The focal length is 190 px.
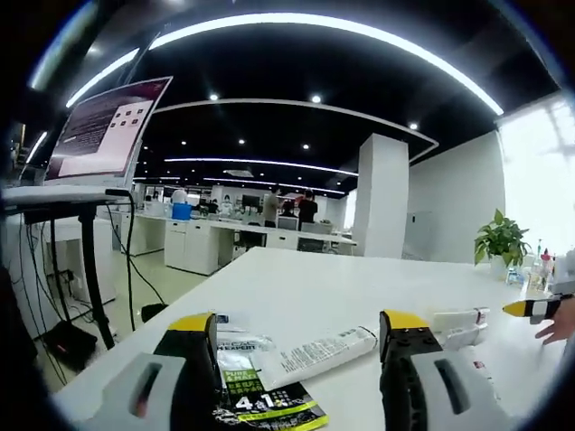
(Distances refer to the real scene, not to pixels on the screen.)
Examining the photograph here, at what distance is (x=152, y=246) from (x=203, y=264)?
4.549 feet

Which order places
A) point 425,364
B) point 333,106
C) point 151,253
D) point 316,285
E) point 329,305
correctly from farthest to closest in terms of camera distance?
point 151,253 → point 333,106 → point 316,285 → point 329,305 → point 425,364

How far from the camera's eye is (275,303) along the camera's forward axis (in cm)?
35.6

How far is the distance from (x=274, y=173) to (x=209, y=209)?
73.15 inches

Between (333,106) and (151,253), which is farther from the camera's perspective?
(151,253)

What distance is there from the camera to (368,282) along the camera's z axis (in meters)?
0.546

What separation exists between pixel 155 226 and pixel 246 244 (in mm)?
1741

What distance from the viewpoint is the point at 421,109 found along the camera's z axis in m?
1.856

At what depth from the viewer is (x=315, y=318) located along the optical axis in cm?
30.0

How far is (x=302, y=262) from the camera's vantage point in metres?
0.787

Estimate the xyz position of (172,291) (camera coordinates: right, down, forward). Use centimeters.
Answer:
(-125.0, 78.7, 166.0)

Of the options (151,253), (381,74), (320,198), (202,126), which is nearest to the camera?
(381,74)

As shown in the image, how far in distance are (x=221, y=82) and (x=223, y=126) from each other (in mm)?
1304

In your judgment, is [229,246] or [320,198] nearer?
[229,246]

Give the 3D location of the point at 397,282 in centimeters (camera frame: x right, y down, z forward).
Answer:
(37.7, 22.6, 55.0)

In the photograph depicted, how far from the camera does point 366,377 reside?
14.4cm

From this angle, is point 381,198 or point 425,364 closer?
point 425,364

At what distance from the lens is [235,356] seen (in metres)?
0.175

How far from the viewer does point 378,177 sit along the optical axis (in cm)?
261.8

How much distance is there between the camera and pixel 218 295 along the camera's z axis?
35.3 centimetres

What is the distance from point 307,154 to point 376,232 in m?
2.515

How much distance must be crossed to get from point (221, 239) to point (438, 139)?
394.2 centimetres

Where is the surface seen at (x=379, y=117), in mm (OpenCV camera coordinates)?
(1278, -1414, 2237)
